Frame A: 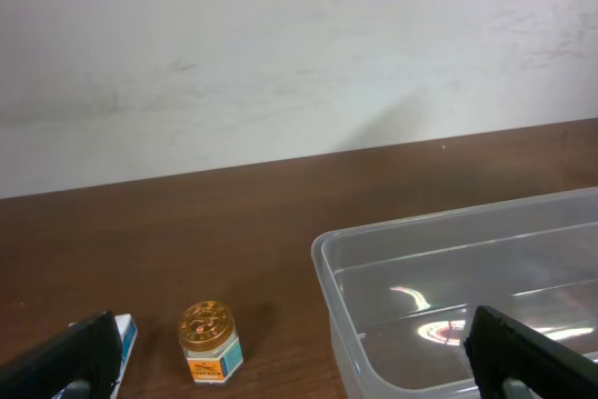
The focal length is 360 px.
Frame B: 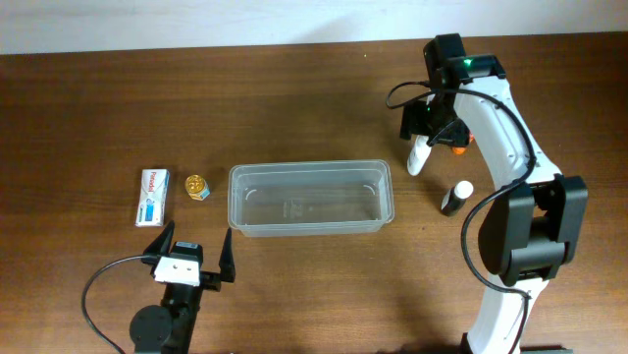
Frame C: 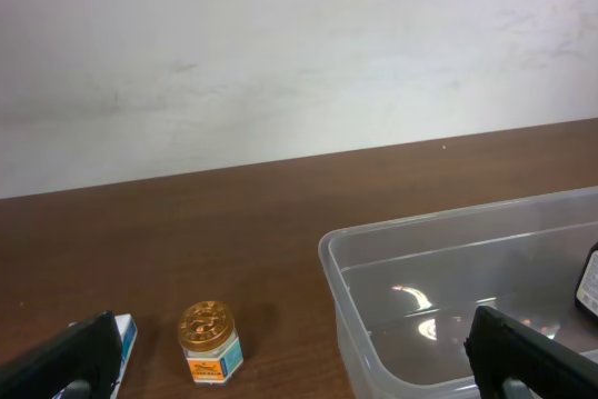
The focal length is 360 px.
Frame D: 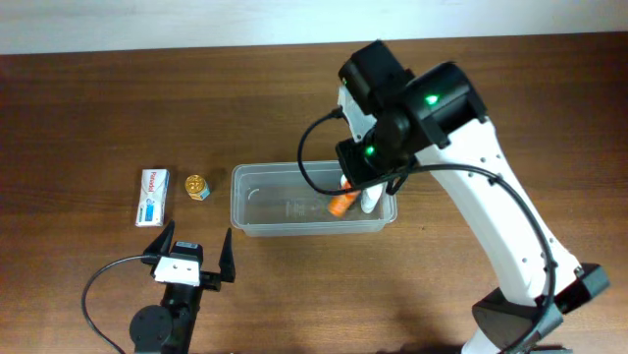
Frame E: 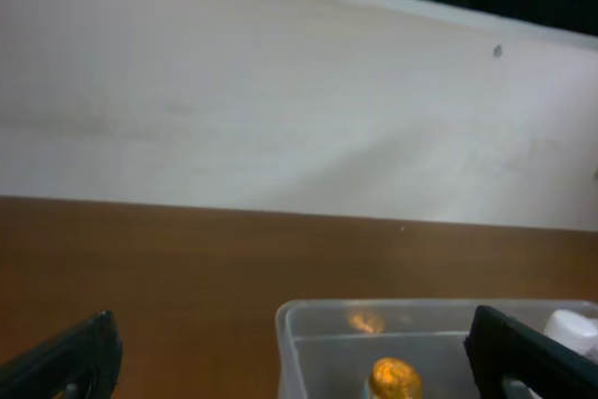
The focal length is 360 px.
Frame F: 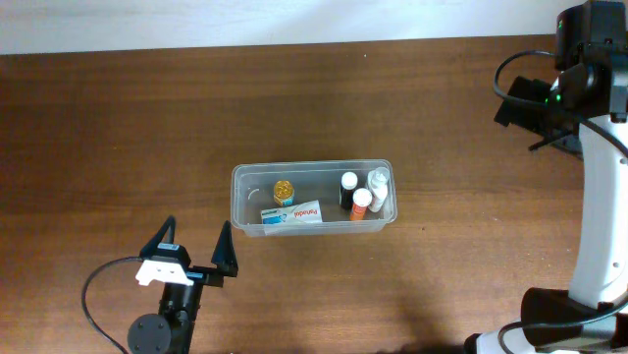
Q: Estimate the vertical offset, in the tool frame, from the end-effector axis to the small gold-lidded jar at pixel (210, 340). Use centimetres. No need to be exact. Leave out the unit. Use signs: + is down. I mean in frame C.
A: +12
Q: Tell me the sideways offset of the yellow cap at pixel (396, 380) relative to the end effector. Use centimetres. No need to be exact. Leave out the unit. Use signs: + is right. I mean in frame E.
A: +8
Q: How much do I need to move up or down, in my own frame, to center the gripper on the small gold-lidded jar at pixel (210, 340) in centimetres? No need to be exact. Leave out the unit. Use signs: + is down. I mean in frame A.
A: +12
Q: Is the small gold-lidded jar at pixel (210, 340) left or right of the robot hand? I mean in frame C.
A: left
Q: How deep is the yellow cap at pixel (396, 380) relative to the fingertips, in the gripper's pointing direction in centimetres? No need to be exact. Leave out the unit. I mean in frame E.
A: 12
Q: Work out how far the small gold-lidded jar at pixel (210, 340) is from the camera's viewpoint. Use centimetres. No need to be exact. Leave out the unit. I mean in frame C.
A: 25
